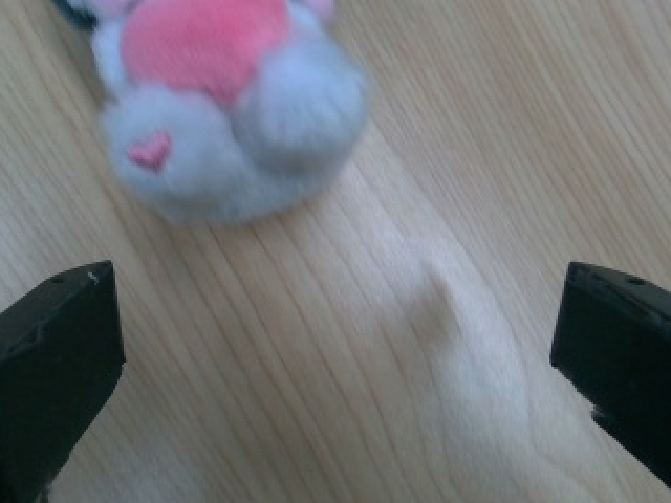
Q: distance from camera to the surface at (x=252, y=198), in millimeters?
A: It's about 109 mm away.
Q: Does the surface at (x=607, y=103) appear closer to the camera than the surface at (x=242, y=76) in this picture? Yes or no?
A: no
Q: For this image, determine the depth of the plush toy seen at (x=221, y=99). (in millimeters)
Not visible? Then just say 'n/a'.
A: 96 mm or so.
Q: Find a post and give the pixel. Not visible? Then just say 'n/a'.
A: n/a
